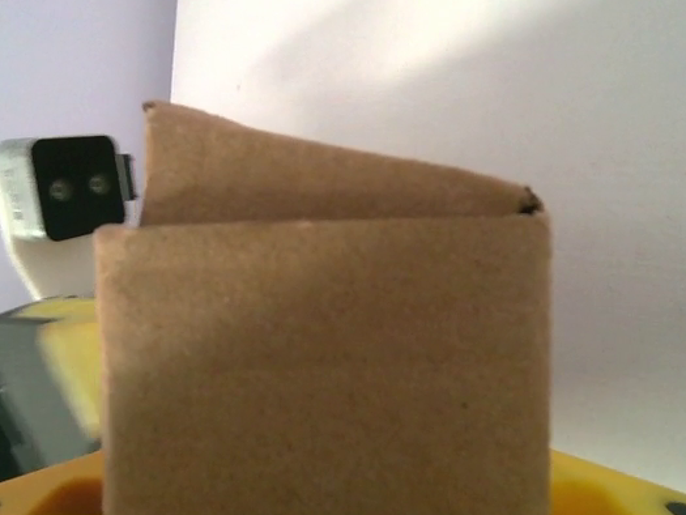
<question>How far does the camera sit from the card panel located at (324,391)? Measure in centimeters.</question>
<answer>about 5.4 cm</answer>
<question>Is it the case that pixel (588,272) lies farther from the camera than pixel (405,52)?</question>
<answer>no</answer>
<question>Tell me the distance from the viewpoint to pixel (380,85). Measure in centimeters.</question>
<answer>about 26.8 cm</answer>
